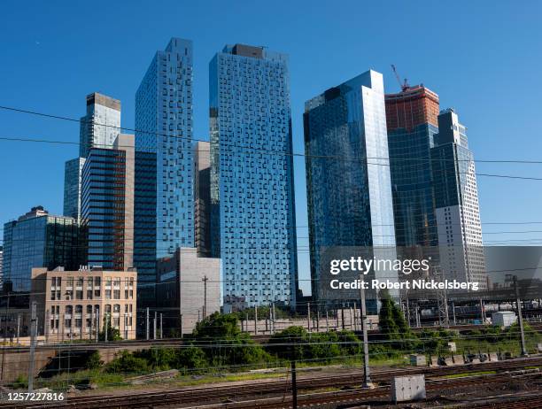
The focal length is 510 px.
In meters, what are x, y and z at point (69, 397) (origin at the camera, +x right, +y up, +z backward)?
(-12.10, -11.57, -30.72)

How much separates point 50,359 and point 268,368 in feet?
66.2

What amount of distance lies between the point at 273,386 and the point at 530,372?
17.8 metres

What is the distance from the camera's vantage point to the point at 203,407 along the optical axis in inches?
985

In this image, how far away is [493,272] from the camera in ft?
121

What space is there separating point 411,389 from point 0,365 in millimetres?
35402

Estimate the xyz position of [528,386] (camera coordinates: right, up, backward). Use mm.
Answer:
(14773, -10450, -29359)

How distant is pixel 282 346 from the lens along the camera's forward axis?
48.1 metres

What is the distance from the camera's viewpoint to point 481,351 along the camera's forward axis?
50.5m

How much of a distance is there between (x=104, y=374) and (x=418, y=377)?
83.0 ft

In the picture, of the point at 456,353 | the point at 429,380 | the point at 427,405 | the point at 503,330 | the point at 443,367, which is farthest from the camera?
the point at 503,330

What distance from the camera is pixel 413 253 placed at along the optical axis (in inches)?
2095

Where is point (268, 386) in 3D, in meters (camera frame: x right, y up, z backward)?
(-0.14, -11.48, -32.25)

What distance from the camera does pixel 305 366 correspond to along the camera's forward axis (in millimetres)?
43656

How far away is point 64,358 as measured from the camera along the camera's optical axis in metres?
47.0

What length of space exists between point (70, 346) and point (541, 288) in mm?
36324

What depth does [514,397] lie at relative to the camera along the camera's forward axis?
86.4 feet

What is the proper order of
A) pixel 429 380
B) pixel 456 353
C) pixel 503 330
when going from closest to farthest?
1. pixel 429 380
2. pixel 456 353
3. pixel 503 330

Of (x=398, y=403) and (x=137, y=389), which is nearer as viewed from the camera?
(x=398, y=403)

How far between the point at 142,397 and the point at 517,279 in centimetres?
2950

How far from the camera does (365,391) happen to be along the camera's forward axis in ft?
95.0

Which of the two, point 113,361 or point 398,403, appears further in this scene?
point 113,361

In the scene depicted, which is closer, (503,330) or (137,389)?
(137,389)
